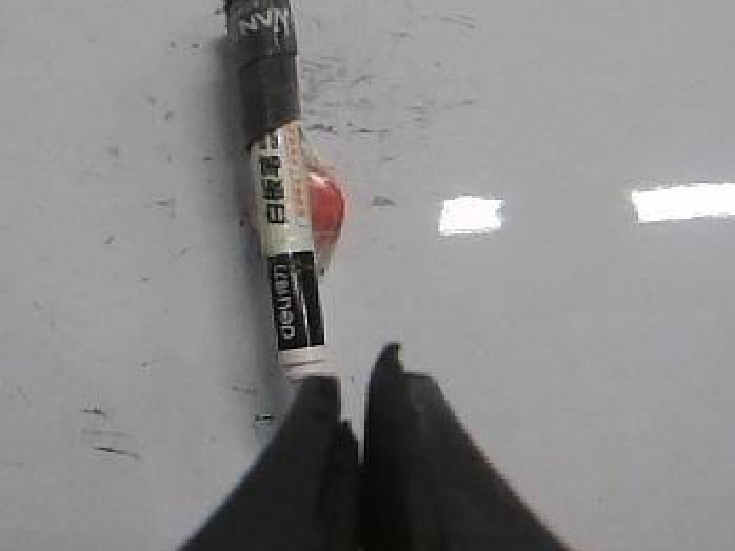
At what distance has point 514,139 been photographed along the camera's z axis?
0.327 meters

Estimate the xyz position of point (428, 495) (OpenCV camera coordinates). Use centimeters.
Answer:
(0.5, 1.8, 8.8)

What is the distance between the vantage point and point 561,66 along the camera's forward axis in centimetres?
32.7

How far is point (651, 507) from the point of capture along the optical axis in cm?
32.5

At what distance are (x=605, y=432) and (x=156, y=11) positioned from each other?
0.637ft

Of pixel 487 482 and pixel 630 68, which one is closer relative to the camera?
pixel 487 482

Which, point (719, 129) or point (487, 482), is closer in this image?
point (487, 482)

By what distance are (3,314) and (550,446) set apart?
0.575 ft

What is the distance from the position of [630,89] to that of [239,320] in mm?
145

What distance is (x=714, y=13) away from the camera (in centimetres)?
32.8

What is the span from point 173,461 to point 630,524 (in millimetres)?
143

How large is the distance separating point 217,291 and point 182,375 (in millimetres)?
28

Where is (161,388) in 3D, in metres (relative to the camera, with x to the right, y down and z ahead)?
(-0.064, 0.035, 0.325)

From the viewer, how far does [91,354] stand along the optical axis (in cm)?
32.5

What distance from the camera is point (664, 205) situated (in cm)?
32.7

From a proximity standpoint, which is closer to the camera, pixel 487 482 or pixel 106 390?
pixel 487 482

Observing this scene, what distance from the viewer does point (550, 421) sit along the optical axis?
1.068 ft

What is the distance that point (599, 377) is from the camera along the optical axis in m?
0.326

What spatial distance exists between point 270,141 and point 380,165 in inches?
1.65

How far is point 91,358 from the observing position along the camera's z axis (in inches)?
12.79

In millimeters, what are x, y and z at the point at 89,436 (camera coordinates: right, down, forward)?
(-86, 50, 325)
